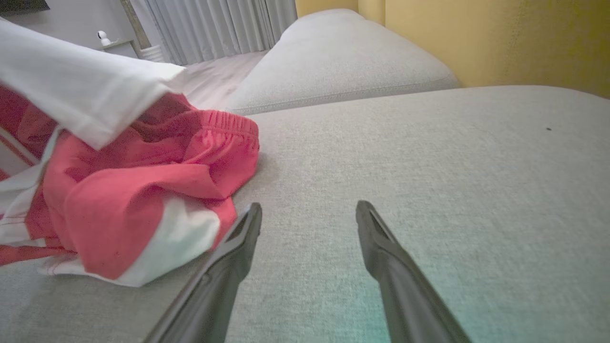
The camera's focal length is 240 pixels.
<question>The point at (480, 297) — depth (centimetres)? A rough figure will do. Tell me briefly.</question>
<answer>About 12 cm.</answer>
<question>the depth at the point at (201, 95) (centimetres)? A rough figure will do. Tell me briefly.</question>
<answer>It's roughly 195 cm from the lens.</answer>
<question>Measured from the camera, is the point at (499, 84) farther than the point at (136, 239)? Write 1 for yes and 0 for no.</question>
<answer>1</answer>
